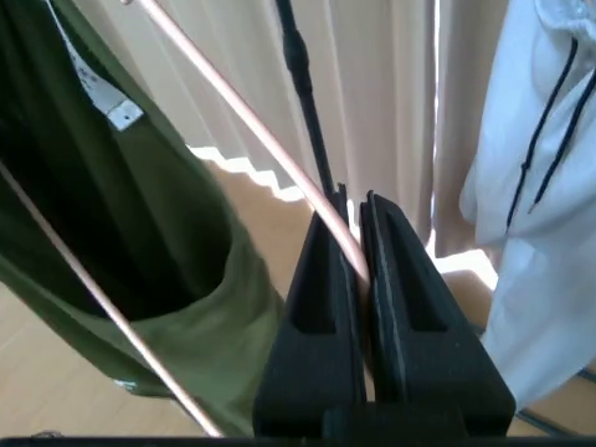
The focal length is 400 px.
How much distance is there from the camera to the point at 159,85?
4.075 feet

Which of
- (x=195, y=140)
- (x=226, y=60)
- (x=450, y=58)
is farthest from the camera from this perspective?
(x=195, y=140)

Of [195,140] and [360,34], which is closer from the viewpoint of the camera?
[360,34]

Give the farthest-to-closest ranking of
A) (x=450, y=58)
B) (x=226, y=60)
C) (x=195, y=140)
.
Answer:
(x=195, y=140), (x=226, y=60), (x=450, y=58)

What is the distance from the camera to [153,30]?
1066 mm

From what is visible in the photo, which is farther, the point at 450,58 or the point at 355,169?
the point at 355,169

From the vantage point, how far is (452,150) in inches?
35.07

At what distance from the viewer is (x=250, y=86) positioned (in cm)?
105.2

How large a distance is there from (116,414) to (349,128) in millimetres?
1030

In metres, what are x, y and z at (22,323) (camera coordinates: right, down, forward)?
(-0.964, 0.352, 1.484)

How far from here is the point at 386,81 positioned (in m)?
0.815

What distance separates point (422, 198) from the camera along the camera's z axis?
1.068 meters

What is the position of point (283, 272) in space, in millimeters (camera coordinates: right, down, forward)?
(-44, 155, 1309)

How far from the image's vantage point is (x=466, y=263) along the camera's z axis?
3.751 feet

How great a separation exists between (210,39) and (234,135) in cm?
35.8

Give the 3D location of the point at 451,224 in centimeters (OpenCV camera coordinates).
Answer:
(42.9, 0.0, 110.3)

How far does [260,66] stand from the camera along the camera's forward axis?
3.201 ft

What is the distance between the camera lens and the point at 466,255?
3.803ft

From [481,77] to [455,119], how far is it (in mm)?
103

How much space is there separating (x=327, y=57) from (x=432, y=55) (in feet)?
0.739

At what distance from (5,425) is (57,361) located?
0.205 m

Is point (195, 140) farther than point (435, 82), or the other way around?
point (195, 140)

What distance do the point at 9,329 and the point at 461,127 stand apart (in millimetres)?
1607
